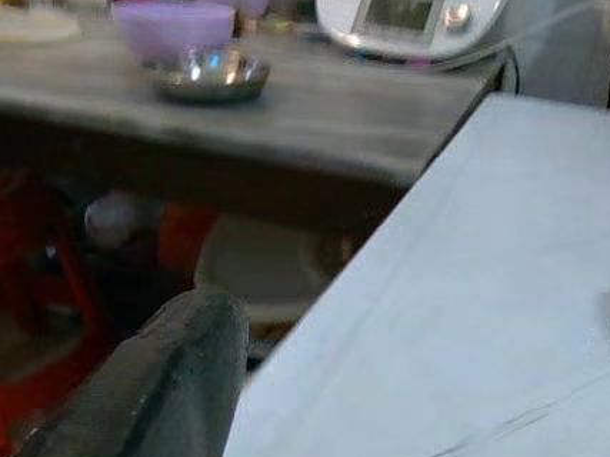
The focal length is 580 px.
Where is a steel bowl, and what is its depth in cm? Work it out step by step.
Location: (222, 76)
Edges: (150, 81), (269, 72)
Apparent size = √((269 - 150)² + (81 - 72)²) = 119 px
Physical size ≈ 12.2 cm
Depth = focal length × physical size / apparent size = 580 × 12.2 / 119 = 59.5 cm
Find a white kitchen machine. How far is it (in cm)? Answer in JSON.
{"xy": [393, 4], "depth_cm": 82.0}
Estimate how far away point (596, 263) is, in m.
0.358
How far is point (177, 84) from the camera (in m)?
0.576
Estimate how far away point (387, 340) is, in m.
0.269
